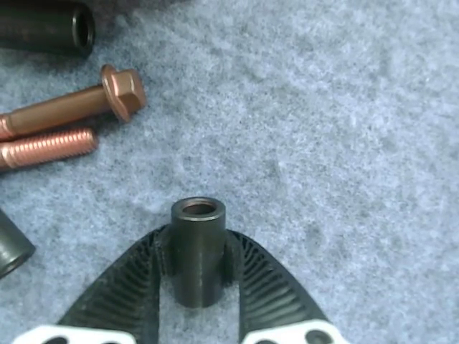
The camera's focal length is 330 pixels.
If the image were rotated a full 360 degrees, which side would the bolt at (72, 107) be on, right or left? Left
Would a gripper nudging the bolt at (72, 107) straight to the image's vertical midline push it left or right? Right
